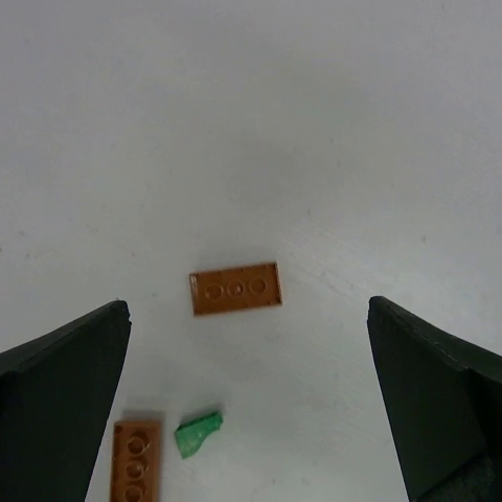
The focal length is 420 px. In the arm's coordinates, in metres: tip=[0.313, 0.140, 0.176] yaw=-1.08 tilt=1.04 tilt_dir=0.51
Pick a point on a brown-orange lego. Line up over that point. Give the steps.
Brown-orange lego: pixel (241, 288)
Spot straight below the gripper: (265, 315)
Offset right in the picture ~ -0.017 m
Offset up in the picture ~ 0.019 m
Picture right, in the arm's axes = (cos(yaw), sin(yaw)) = (cos(-1.08), sin(-1.08)) = (0.471, -0.882)
Picture up, in the arm's axes = (-sin(yaw), cos(yaw)) = (0.882, 0.471)
Move = offset right * picture right + offset up * picture up = -0.017 * (0.471, -0.882) + 0.019 * (0.882, 0.471) = (0.009, 0.024) m
New position = tip + move = (0.313, 0.140) + (0.009, 0.024) = (0.322, 0.164) m
Length of the move = sqrt(0.009**2 + 0.024**2) = 0.026 m
Lined up already (within 0.02 m)? 0.026 >= 0.02, so no
